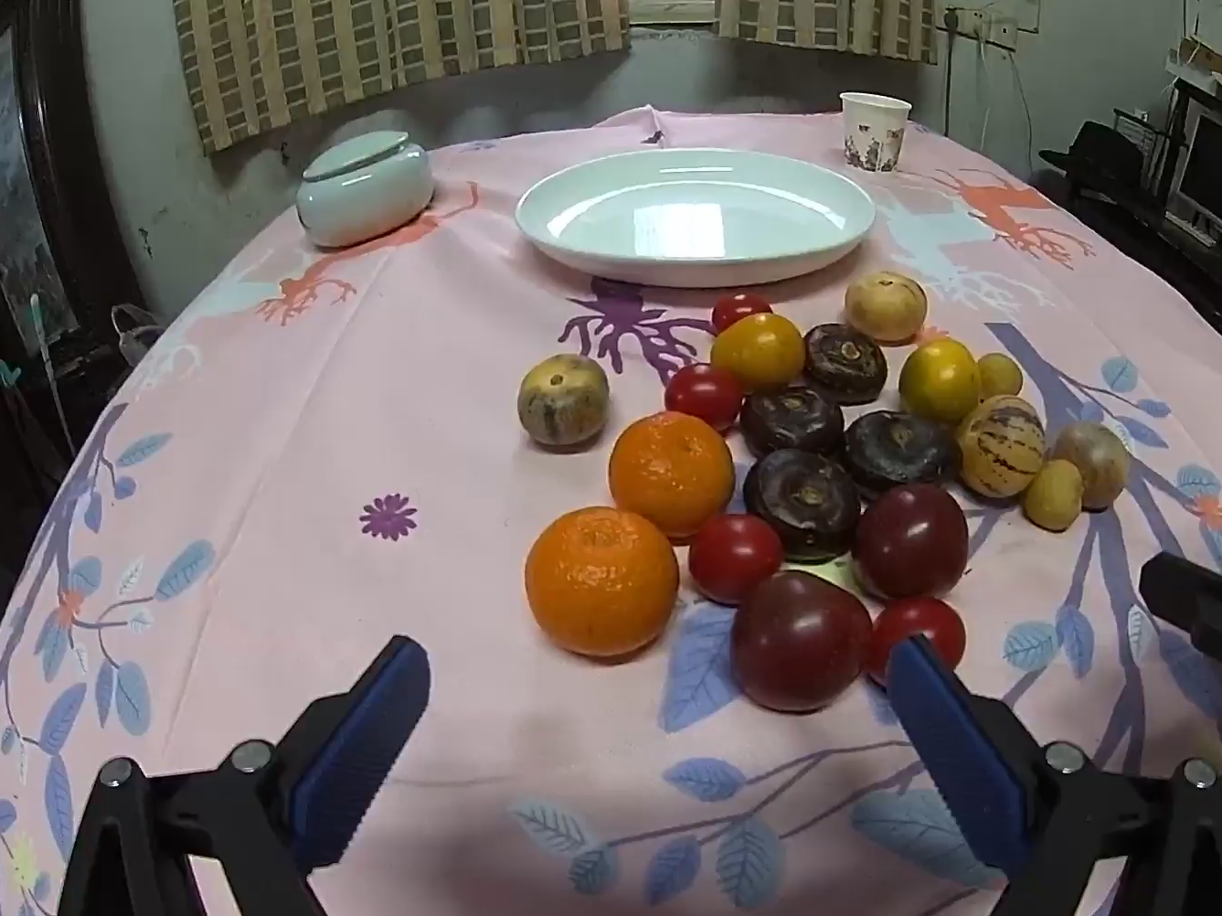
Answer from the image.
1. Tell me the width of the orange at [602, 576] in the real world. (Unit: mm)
About 45 millimetres
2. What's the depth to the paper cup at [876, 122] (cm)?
About 42.6 centimetres
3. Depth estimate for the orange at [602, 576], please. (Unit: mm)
About 153 millimetres
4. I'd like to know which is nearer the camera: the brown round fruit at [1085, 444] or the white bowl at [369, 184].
The brown round fruit
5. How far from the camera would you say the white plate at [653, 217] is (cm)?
About 39.2 centimetres
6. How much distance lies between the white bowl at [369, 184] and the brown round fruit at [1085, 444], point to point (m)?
About 0.540 metres
